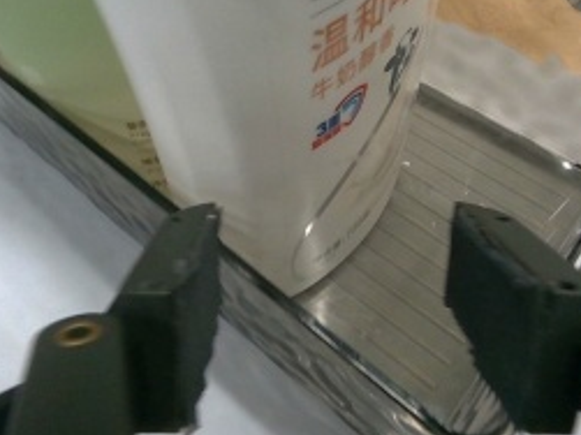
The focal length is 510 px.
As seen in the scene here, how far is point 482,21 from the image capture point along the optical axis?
202 mm

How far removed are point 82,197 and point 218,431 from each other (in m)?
0.12

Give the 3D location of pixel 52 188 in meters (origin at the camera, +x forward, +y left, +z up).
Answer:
(0.226, 0.107, 0.013)

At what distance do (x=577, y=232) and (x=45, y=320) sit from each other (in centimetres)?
21.2

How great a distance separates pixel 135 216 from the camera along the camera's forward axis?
16.8 centimetres

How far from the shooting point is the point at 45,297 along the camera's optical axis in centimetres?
19.9

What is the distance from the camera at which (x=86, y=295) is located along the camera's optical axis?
0.652ft

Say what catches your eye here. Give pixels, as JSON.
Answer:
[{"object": "metal tray", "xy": [380, 422]}, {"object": "white blue-capped bottle", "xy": [265, 86]}]

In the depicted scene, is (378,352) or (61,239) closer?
(378,352)

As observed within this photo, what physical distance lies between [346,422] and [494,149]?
13.6cm

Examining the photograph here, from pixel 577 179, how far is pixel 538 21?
0.07 m

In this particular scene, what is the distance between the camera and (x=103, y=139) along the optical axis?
16.4cm

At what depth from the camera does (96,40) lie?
0.428ft

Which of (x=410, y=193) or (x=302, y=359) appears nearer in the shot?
(x=302, y=359)

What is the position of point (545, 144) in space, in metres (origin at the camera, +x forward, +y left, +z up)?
(0.223, -0.113, 0.032)

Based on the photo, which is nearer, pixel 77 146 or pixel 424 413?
pixel 424 413

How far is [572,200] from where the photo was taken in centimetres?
21.0

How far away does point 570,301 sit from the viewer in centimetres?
6.9
